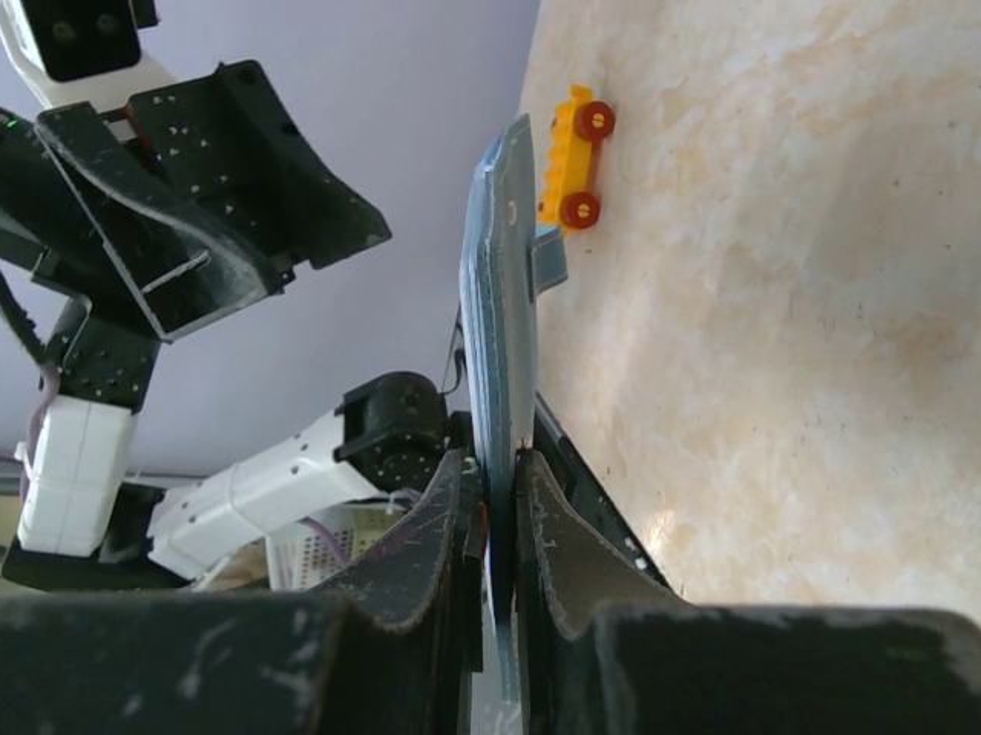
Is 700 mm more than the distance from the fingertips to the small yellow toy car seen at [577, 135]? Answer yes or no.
yes

